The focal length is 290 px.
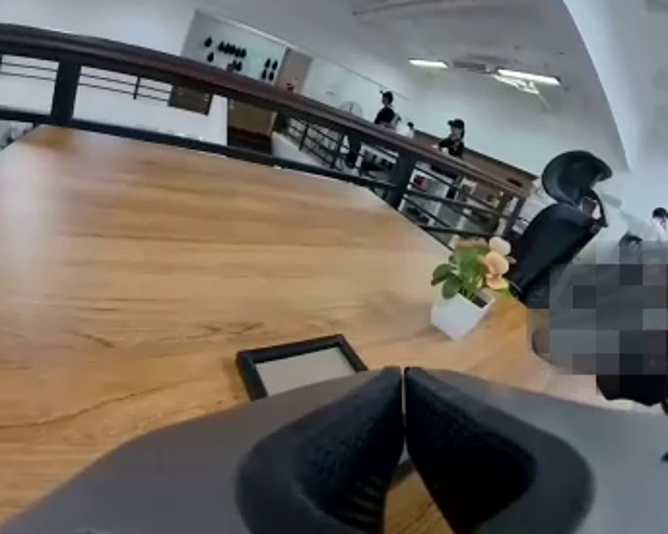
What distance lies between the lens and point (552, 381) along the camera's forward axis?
354 mm

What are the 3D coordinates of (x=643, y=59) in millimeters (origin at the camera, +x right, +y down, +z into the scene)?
(3385, -2293, 1613)

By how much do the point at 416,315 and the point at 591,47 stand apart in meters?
2.43

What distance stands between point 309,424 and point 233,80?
3.070ft

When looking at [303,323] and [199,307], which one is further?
[303,323]

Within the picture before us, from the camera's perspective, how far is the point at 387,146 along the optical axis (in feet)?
3.67

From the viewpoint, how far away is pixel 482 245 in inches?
14.26

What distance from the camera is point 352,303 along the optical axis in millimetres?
396

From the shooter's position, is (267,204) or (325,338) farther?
(267,204)

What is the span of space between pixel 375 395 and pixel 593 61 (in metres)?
2.66

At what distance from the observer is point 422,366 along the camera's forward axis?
0.33 m

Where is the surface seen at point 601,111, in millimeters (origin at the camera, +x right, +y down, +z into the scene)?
(2638, -1533, 1910)

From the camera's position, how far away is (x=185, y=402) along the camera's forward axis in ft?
0.70

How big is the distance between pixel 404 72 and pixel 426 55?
0.59 m

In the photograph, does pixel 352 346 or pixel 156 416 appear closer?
pixel 156 416

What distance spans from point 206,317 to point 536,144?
18.428 feet

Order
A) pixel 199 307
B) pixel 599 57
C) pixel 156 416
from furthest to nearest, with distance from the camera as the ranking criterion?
1. pixel 599 57
2. pixel 199 307
3. pixel 156 416

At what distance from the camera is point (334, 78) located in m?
4.85

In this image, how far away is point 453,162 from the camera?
4.340 ft

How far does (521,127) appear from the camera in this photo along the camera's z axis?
4.11 meters

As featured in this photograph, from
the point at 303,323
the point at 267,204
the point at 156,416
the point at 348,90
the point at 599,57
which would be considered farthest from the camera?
the point at 348,90

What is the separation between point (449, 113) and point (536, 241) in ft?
17.73

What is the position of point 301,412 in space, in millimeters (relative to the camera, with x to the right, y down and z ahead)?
(-10, 40, 79)
